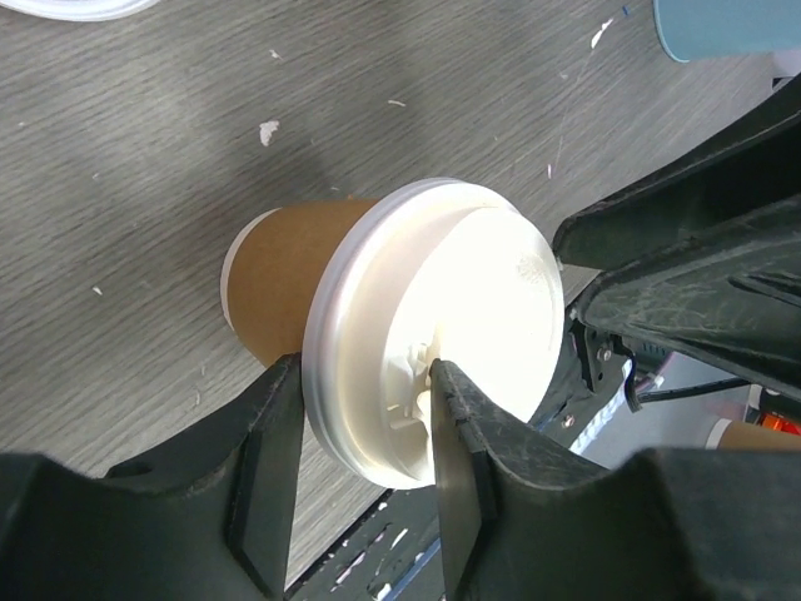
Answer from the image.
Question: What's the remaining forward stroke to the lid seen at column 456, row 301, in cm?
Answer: 0.5 cm

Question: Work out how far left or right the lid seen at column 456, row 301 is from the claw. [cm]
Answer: right: 2.3 cm

